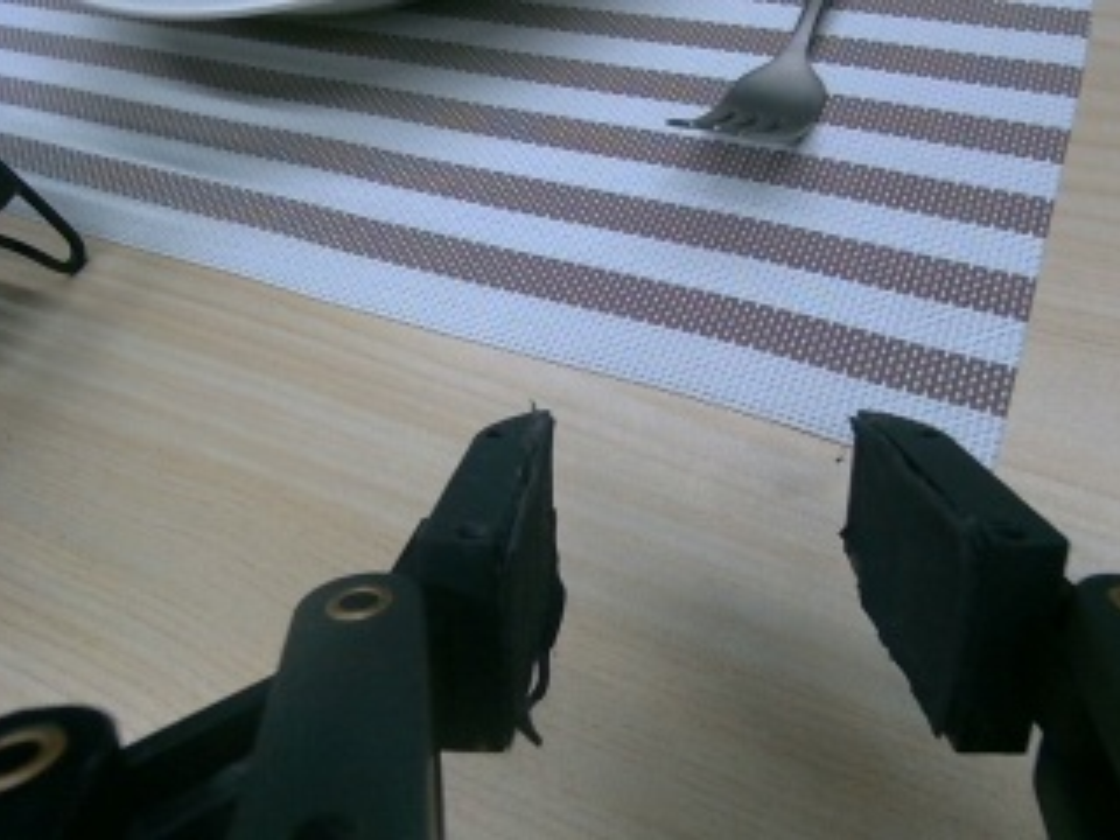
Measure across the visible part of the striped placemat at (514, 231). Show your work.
Physical size ≈ 23.6 cm
Opposite edges: (89, 231), (1044, 231)
Apparent size = 1044 - 89 = 955 px
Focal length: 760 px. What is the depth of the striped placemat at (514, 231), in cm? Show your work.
Depth = focal length * physical size / apparent size = 760 * 23.6 / 955 = 18.8 cm
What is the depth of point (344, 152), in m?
0.202
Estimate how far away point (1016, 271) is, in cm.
15.4
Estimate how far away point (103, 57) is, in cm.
24.3
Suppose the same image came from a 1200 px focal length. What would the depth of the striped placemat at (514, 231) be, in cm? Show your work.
Depth = focal length * physical size / apparent size = 1200 * 23.6 / 955 = 29.7 cm
